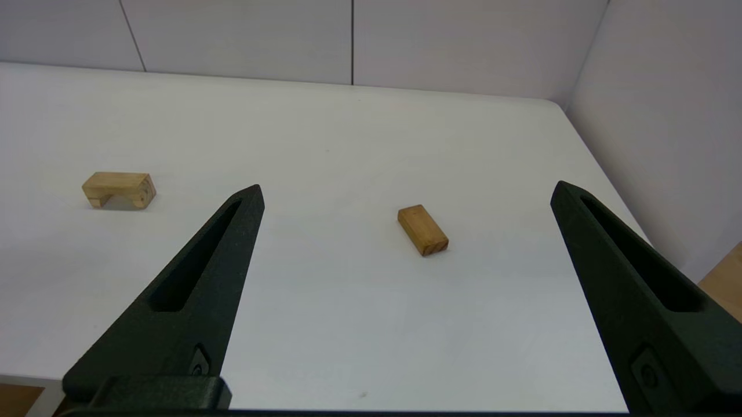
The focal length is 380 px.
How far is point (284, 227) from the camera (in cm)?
38.5
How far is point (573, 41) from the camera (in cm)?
57.2
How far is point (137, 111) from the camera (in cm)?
57.4
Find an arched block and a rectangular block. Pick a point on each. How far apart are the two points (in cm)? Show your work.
Arched block: pixel (118, 189), depth: about 38.3 cm
Rectangular block: pixel (423, 230), depth: about 36.8 cm
Offset in the image plane: about 31.4 cm
Depth offset = 38.3 - 36.8 = 1.5 cm
Straight-line distance = sqrt(offset in the image plane^2 + depth offset^2) = sqrt(31.4^2 + 1.5^2) = 31.4 cm
